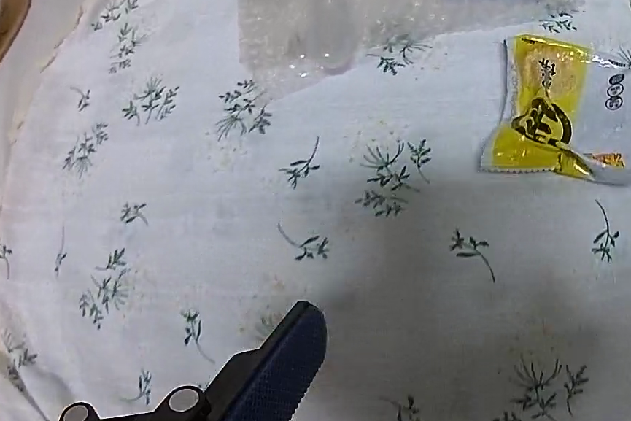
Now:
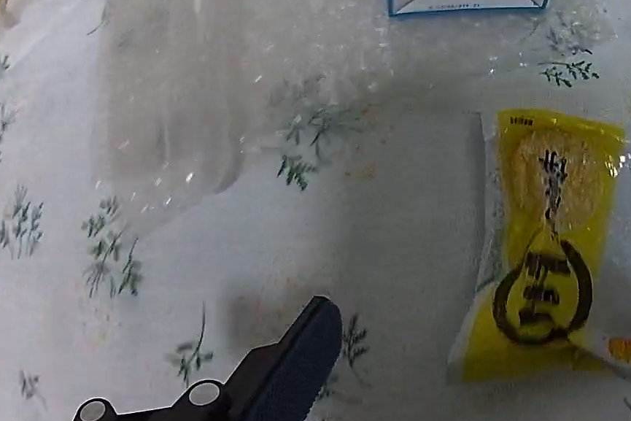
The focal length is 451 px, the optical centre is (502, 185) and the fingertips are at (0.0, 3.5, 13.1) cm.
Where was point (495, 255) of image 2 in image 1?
[512, 105]
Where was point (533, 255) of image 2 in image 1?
[535, 104]
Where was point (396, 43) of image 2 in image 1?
[453, 4]
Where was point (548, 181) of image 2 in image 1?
[544, 74]
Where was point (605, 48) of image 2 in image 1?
[581, 14]
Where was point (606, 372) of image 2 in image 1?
[583, 172]
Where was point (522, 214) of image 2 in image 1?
[528, 89]
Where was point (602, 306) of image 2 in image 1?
[578, 137]
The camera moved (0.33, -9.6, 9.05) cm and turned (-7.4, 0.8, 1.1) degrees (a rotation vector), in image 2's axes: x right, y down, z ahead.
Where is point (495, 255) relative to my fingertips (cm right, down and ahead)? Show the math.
Same point in image 1: (512, 105)
Lens distortion: small
With the camera's turn undone = (512, 105) rotated by (7.4, -0.8, -1.1) degrees = (504, 43)
Parallax in y = 43 - 255 = -212 px
Pixels from centre = 43 - 185 = -142 px
Depth = (focal length × move down - pixels from centre × move ahead) / parallax = (451 × (-9.6) - (-142) × 9.05) / (-212) = (-4329.6 - (-1285.1)) / (-212) = -3044.5 / (-212) = 14.4 cm
Right of the camera = (x - centre x) × depth / focal length = (495 - 502) × 14.4 / 451 = -0.2 cm
Down from the camera = (y - centre y) × depth / focal length = (255 - 185) × 14.4 / 451 = 2.2 cm
Offset = (right, down, depth) - fingertips = (-0.2, 2.2, 14.4) - (0.0, 3.5, 13.1) = (-0.2, -1.3, 1.3) cm
Between the fingers? no
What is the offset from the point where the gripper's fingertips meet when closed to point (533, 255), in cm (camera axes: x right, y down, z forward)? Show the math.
Same point in image 1: (535, 104)
Lens distortion: small
With the camera's turn undone = (535, 104) rotated by (7.4, -0.8, -1.1) degrees = (527, 42)
Parallax in y = 42 - 255 = -213 px
Pixels from centre = 42 - 185 = -143 px
Depth = (focal length × move down - pixels from centre × move ahead) / parallax = (451 × (-9.6) - (-143) × 9.05) / (-213) = (-4329.6 - (-1294.15)) / (-213) = -3035.45 / (-213) = 14.3 cm
Right of the camera = (x - centre x) × depth / focal length = (533 - 502) × 14.3 / 451 = 1.0 cm
Down from the camera = (y - centre y) × depth / focal length = (255 - 185) × 14.3 / 451 = 2.2 cm
Offset = (right, down, depth) - fingertips = (1.0, 2.2, 14.3) - (0.0, 3.5, 13.1) = (1.0, -1.3, 1.2) cm
Between the fingers? no
